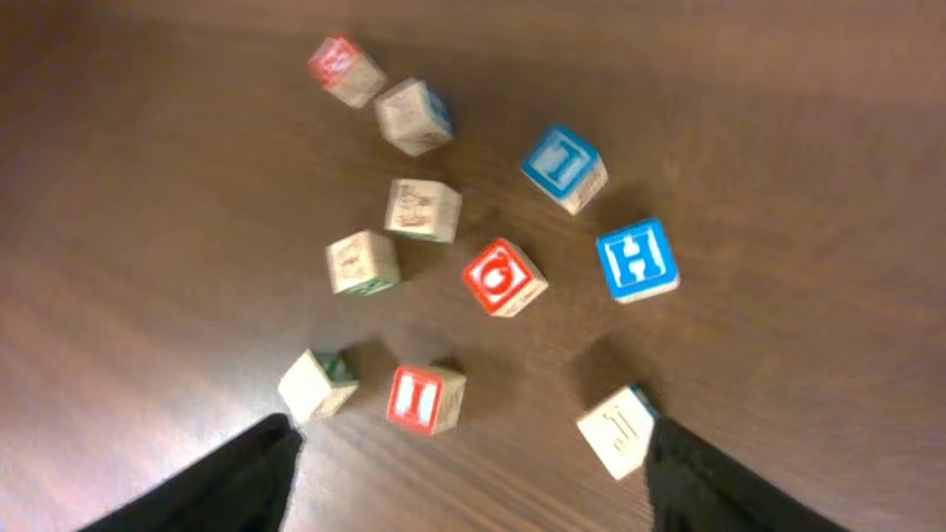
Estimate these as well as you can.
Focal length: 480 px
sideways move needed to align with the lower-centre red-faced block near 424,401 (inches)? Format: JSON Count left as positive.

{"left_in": 0.9}

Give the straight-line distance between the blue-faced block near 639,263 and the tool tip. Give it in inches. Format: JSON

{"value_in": 5.8}

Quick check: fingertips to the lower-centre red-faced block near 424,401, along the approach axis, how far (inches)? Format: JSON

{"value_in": 5.0}

